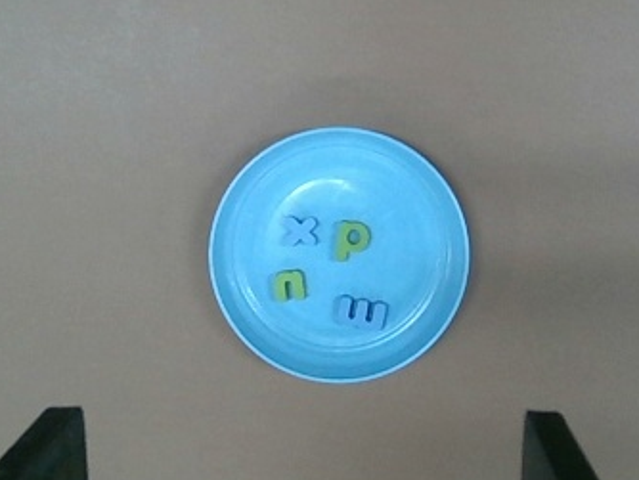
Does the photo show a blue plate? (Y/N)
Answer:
Y.
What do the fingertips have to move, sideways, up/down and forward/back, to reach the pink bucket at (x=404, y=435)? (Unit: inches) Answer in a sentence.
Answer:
No pink bucket in view, so I can't say.
